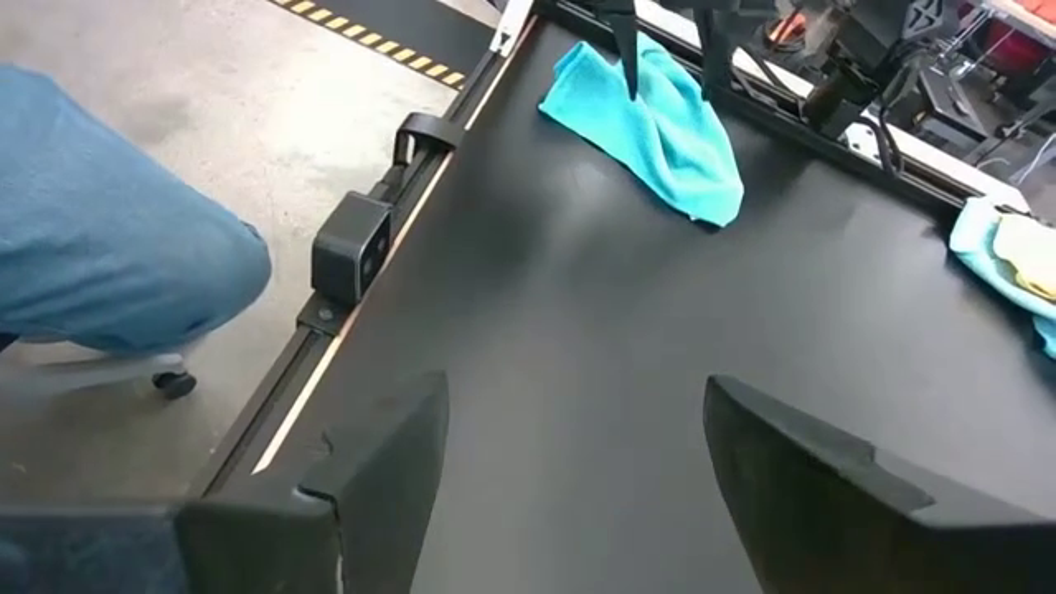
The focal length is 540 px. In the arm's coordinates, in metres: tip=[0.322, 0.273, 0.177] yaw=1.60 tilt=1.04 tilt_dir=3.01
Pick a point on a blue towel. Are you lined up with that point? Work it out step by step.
Blue towel: pixel (657, 132)
Going straight down, the gripper lands at: (450, 569)
Gap right in the image: about 0.144 m
Gap up in the image: about 0.351 m
Image right, in the arm's axes = (cos(yaw), sin(yaw)) = (cos(1.60), sin(1.60)) = (-0.029, 1.000)
Image up, in the arm's axes = (-sin(yaw), cos(yaw)) = (-1.000, -0.029)
Move = gap right * image right + gap up * image up = 0.144 * (-0.029, 1.000) + 0.351 * (-1.000, -0.029) = (-0.355, 0.134) m
New position = tip + move = (0.322, 0.273) + (-0.355, 0.134) = (-0.033, 0.407) m
Length of the move = sqrt((-0.355)^2 + 0.134^2) = 0.379 m
Lined up (within 0.02 m)? 0.379 >= 0.02, so no
